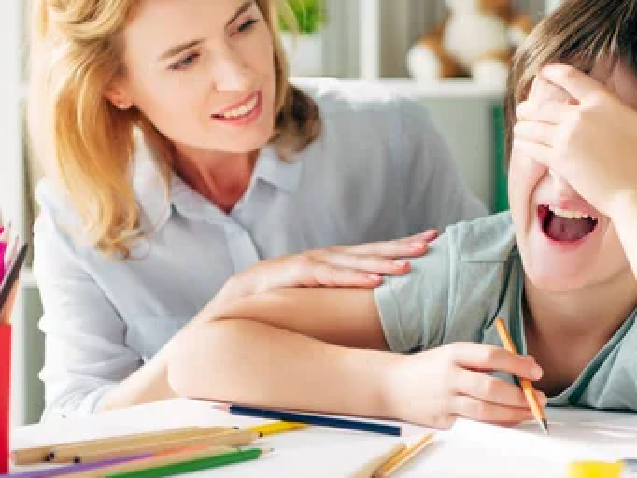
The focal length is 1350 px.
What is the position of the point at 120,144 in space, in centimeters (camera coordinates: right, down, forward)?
(-27, -13, 182)

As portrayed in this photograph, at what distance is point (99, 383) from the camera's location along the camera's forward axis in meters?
1.73

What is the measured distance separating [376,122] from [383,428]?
0.92 meters

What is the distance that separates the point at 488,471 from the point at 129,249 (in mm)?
940

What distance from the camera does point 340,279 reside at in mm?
1325

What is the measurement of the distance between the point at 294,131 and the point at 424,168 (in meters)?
0.20

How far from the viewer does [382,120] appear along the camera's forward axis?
6.34 ft

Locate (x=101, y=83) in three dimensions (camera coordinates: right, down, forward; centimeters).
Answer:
(-28, -20, 173)

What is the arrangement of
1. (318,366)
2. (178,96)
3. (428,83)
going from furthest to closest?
(428,83) > (178,96) > (318,366)

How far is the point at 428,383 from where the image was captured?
110 cm

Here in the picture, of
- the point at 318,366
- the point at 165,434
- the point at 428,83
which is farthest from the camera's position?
the point at 428,83

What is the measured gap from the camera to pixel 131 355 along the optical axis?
1804mm

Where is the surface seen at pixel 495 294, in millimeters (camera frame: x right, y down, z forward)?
(173, 54, 1310)

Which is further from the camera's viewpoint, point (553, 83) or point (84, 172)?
point (84, 172)

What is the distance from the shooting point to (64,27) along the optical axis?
5.60 feet

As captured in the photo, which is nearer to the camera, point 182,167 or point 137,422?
point 137,422

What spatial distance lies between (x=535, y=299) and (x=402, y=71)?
1.81 meters

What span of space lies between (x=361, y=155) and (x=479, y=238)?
56 cm

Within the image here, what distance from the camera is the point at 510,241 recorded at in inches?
52.6

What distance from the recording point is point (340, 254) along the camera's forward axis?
53.4 inches

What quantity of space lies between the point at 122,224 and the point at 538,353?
664 millimetres

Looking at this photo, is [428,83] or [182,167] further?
[428,83]

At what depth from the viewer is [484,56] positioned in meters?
2.89
